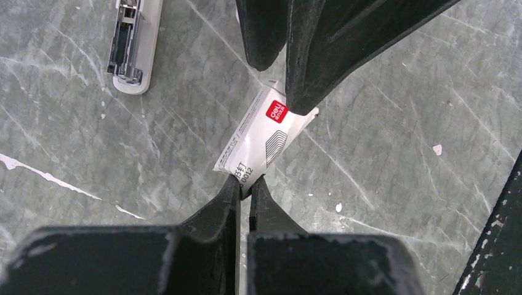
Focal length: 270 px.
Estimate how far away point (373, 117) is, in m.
0.24
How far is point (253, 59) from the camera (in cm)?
13.3
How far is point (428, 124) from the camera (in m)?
0.24
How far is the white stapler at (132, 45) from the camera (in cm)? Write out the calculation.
Actual size: about 3.3 cm
Opposite edges: (112, 43), (155, 48)
Apparent size = sqrt((155 - 112)^2 + (48 - 43)^2) = 43 px
Depth = focal length * actual size / apparent size = 270 * 3.3 / 43 = 20.7 cm
